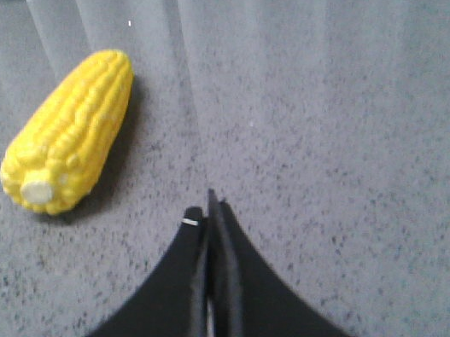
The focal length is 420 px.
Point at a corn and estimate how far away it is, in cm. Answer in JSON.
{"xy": [52, 165], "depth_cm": 20.9}
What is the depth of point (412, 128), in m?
0.26
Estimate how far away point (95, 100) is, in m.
0.25
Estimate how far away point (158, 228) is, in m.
0.21
